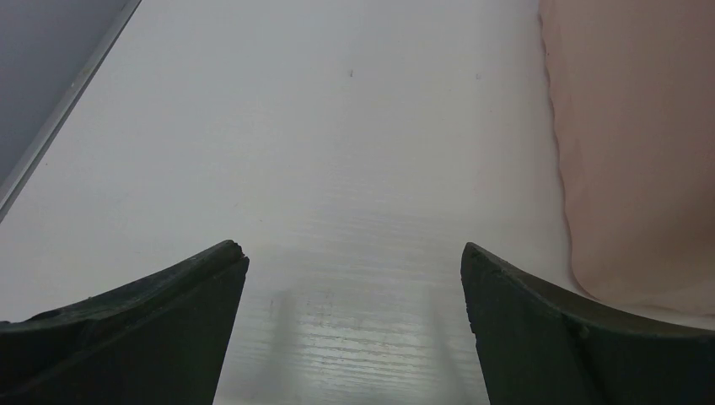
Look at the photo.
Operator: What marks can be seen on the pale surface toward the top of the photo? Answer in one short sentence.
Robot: There are a couple of small dark spots on it.
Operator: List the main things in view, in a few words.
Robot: two dark gripper fingers, a pale surface, a pinkish-brown item, a grey strip with a metallic-looking edge
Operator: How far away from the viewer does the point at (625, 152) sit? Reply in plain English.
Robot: About 15.2 centimeters.
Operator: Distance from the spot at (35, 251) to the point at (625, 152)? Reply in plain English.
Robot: About 30.6 centimeters, straight-line.
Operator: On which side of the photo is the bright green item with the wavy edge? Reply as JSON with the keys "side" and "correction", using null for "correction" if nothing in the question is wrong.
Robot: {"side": "right", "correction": "The item with the wavy edge is pinkish-brown, not bright green."}
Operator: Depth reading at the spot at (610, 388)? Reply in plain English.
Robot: Its depth is about 6.1 centimeters.
